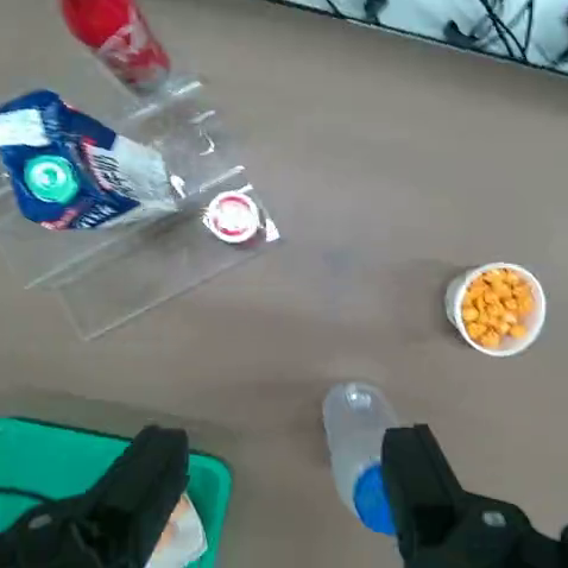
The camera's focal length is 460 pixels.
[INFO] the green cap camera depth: 32.9 centimetres
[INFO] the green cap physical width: 3.4 centimetres
